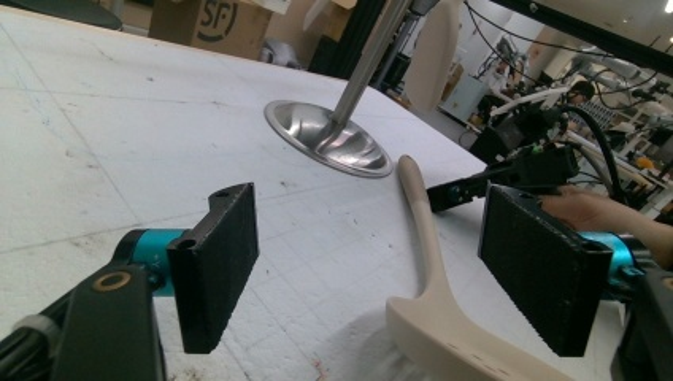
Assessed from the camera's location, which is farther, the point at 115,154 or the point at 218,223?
the point at 115,154

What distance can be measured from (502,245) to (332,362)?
9.5 centimetres

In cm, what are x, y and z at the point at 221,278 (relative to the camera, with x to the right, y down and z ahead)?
(-2.4, 1.8, 7.2)

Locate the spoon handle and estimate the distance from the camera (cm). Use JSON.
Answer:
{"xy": [421, 230], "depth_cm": 27.4}

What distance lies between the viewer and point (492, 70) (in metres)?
3.81

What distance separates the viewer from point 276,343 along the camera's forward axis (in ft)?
0.48

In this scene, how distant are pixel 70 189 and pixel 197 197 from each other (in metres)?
0.06

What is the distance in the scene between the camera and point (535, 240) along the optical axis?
80 mm

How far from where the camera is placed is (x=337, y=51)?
2.50m

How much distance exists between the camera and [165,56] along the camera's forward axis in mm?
350

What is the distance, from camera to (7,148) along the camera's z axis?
164 mm

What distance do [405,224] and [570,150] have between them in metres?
0.16

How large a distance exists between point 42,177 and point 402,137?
0.43m

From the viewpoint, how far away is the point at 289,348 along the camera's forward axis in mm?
147

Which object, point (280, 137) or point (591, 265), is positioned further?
point (280, 137)

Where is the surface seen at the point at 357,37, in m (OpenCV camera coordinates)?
(0.146, -1.054, 2.368)

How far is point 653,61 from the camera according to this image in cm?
87.2

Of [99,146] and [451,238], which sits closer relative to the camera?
[99,146]
